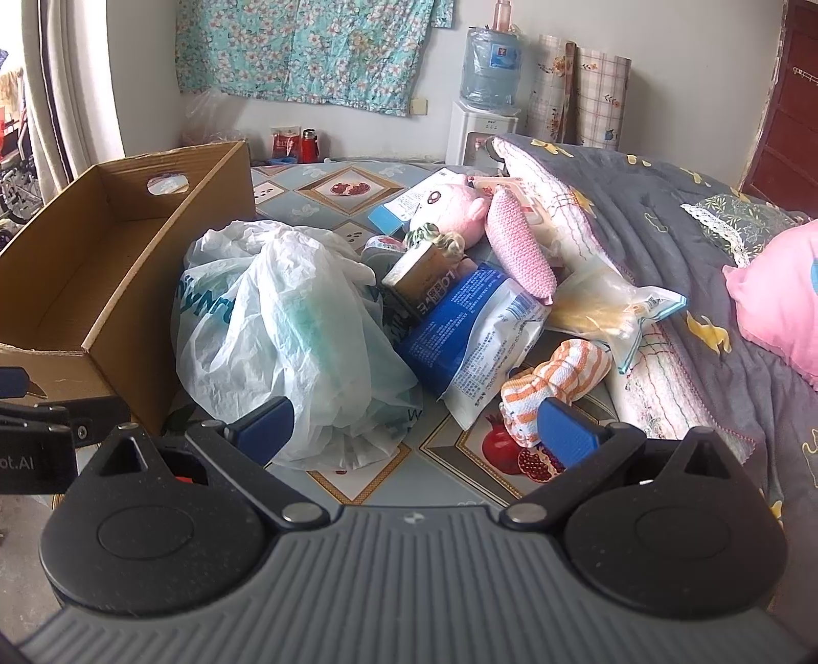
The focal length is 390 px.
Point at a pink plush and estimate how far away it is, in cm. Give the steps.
Pixel: (518, 252)
Endpoints: (493, 198), (542, 301)
Size in pixels = √((542 - 493)² + (301 - 198)²) = 114 px
Real size ≈ 10.0 cm
Distance from the camera = focal length · real size / size in pixels = 390 · 10.0 / 114 = 34.2 cm
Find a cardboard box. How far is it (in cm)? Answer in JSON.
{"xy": [89, 277], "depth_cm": 39.3}
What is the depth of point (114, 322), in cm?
20.9
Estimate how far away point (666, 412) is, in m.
0.265
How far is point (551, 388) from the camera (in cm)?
28.3
